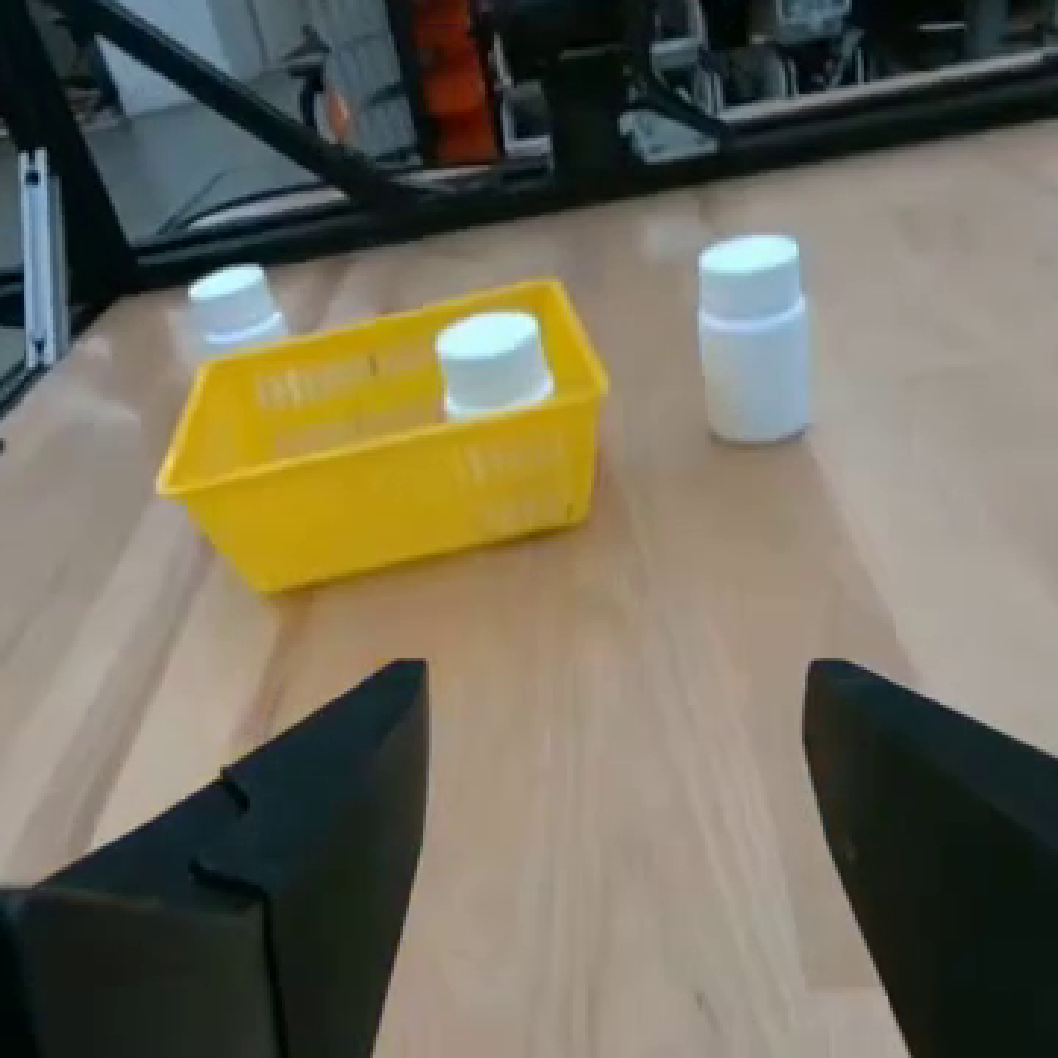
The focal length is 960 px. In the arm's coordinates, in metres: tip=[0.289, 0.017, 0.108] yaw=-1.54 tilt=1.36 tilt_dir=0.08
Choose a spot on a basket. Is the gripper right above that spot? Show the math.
Basket: pixel (386, 442)
Spot straight below the gripper: below the image
Gap right in the image ≈ -0.067 m
Gap up in the image ≈ 0.191 m
Image right, in the arm's axes = (cos(yaw), sin(yaw)) = (cos(-1.54), sin(-1.54)) = (0.031, -1.000)
Image up, in the arm's axes = (-sin(yaw), cos(yaw)) = (1.000, 0.031)
Move = gap right · image right + gap up · image up = -0.067 · (0.031, -1.000) + 0.191 · (1.000, 0.031) = (0.189, 0.073) m
New position = tip + move = (0.289, 0.017) + (0.189, 0.073) = (0.478, 0.090) m
Length of the move = √(0.189² + 0.073²) = 0.203 m
Lined up (within 0.02 m)? 0.203 ≥ 0.02, so no
